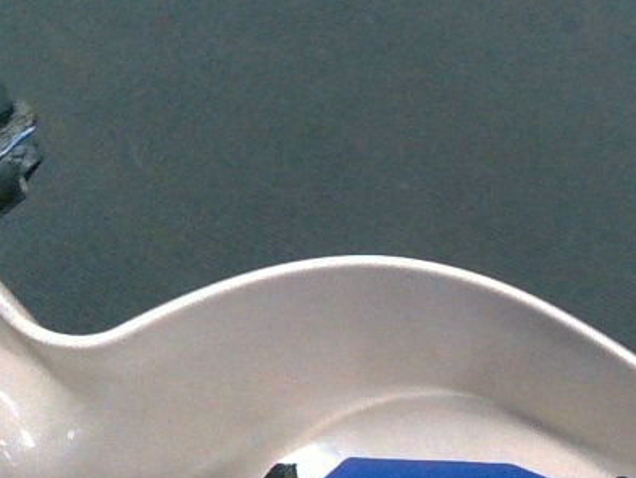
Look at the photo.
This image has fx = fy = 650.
the point at [196, 360] depth estimate = 5.4 inches
the point at [426, 273] distance from lens = 5.4 inches
distance camera to the point at [263, 381] = 6.0 inches
the point at [263, 381] to the point at [548, 410] straight line = 2.7 inches
d(the point at [196, 360], the point at [305, 276]) = 1.2 inches
